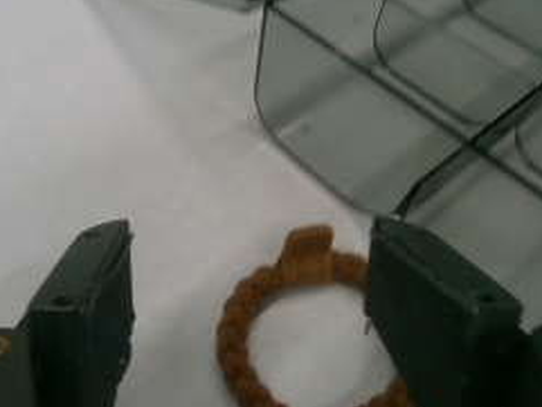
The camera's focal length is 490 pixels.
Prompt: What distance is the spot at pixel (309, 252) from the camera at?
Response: Approx. 13.1 cm

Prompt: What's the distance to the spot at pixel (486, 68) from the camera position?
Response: Approx. 20.5 cm

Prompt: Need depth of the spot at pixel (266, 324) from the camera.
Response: Approx. 12.8 cm

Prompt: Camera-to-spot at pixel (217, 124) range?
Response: Approx. 16.7 cm

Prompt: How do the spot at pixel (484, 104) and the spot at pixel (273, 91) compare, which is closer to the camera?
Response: The spot at pixel (273, 91)

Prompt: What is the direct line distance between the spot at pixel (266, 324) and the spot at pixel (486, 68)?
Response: Approx. 14.2 cm

